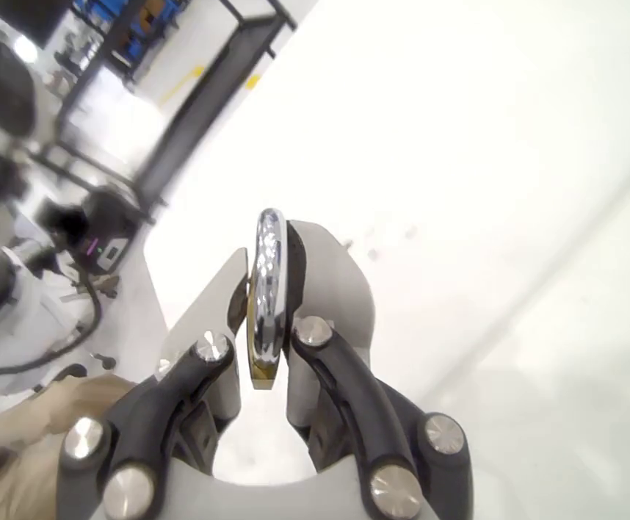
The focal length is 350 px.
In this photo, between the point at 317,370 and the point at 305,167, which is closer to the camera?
the point at 317,370

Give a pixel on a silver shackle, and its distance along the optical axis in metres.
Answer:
(269, 272), 0.103 metres

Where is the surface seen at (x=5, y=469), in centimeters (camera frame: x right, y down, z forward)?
(-58.9, 40.4, 58.9)

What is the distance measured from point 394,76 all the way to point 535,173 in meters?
0.159

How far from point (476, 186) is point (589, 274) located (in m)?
0.076

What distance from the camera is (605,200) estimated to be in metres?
0.176

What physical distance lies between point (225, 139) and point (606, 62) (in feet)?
1.278

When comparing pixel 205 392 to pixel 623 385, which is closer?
pixel 205 392

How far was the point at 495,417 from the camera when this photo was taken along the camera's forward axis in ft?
0.547

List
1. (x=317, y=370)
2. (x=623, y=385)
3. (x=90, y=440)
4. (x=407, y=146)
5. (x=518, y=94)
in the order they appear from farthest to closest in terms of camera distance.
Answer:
(x=407, y=146)
(x=518, y=94)
(x=623, y=385)
(x=317, y=370)
(x=90, y=440)

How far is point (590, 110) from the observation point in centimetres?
19.7

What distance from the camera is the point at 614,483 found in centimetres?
13.5

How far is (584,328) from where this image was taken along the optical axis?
0.161 metres

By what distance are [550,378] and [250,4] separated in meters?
3.121

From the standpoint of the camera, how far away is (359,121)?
306 millimetres

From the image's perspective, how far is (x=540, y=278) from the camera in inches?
7.03

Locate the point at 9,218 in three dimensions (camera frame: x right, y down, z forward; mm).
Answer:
(-177, -24, 183)

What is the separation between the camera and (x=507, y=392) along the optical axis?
0.168 m
